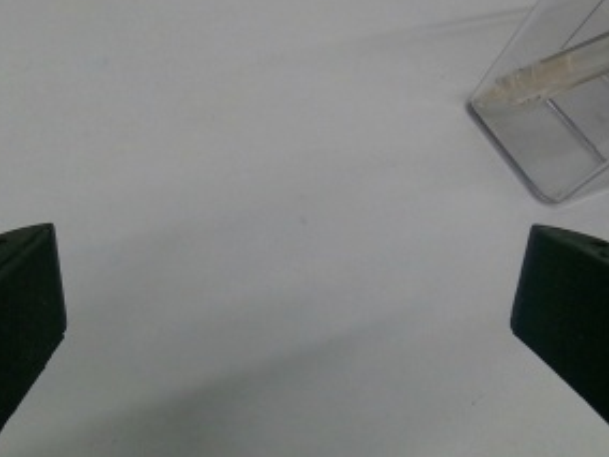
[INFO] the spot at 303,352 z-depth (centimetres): 14.5
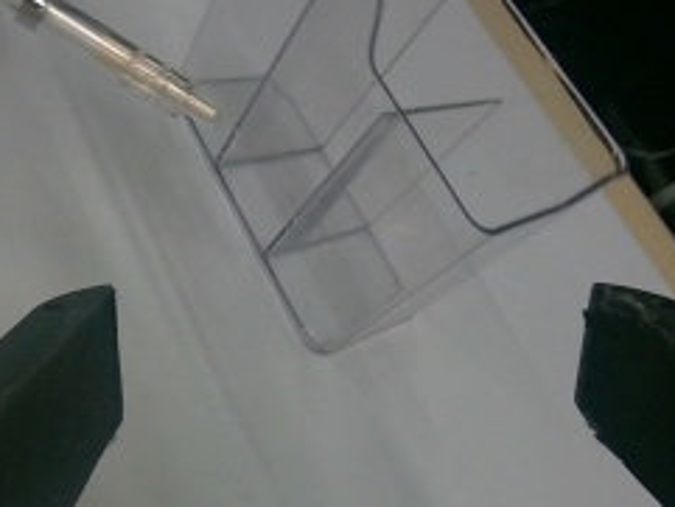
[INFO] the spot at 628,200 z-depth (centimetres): 39.6
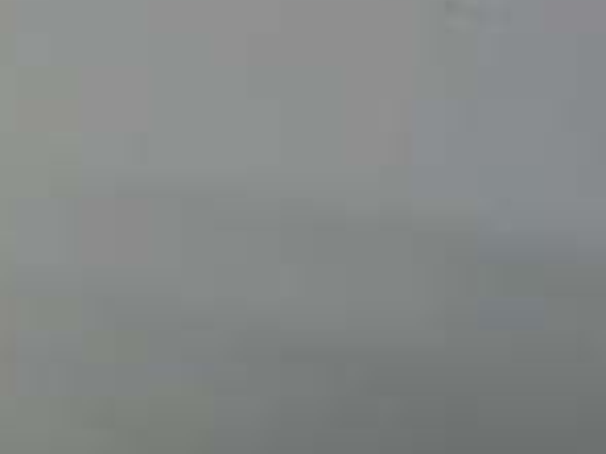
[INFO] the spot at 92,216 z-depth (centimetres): 18.4
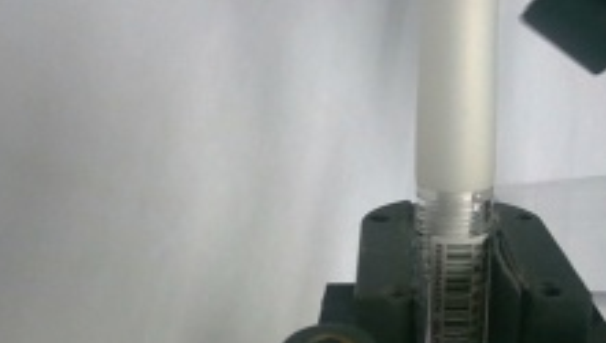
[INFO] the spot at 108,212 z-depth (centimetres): 12.1
